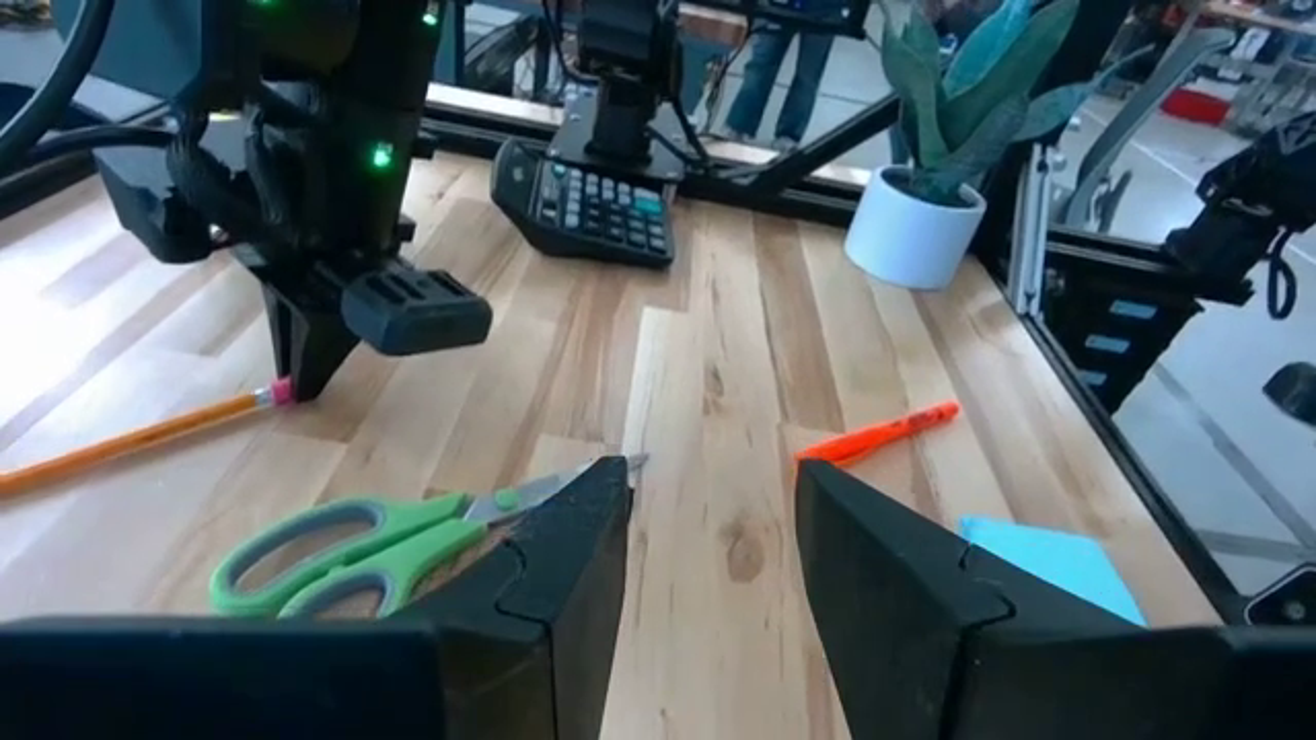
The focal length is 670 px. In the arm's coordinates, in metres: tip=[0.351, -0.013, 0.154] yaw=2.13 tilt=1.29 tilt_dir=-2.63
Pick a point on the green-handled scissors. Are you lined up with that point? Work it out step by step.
Green-handled scissors: pixel (418, 535)
Going straight down, the gripper lands: below the picture
Gap right in the picture ≈ -0.090 m
Gap up in the picture ≈ 0.113 m
Picture right, in the arm's axes = (cos(yaw), sin(yaw)) = (cos(2.13), sin(2.13)) = (-0.531, 0.848)
Picture up, in the arm's axes = (-sin(yaw), cos(yaw)) = (-0.848, -0.531)
Move = gap right × picture right + gap up × picture up = -0.090 × (-0.531, 0.848) + 0.113 × (-0.848, -0.531) = (-0.048, -0.136) m
Goal = tip + move = (0.351, -0.013) + (-0.048, -0.136) = (0.303, -0.149) m
Distance to move = √((-0.048)² + (-0.136)²) = 0.144 m
Lined up (within 0.02 m)? 0.144 ≥ 0.02, so no
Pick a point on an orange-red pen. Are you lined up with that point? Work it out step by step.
Orange-red pen: pixel (856, 442)
Going straight down, the gripper lands: below the picture
Gap right in the picture ≈ 0.130 m
Gap up in the picture ≈ 0.211 m
Picture right, in the arm's axes = (cos(yaw), sin(yaw)) = (cos(2.13), sin(2.13)) = (-0.531, 0.848)
Picture up, in the arm's axes = (-sin(yaw), cos(yaw)) = (-0.848, -0.531)
Move = gap right × picture right + gap up × picture up = 0.130 × (-0.531, 0.848) + 0.211 × (-0.848, -0.531) = (-0.248, -0.002) m
Goal = tip + move = (0.351, -0.013) + (-0.248, -0.002) = (0.103, -0.015) m
Distance to move = √((-0.248)² + (-0.002)²) = 0.248 m
Lined up (within 0.02 m)? 0.248 ≥ 0.02, so no
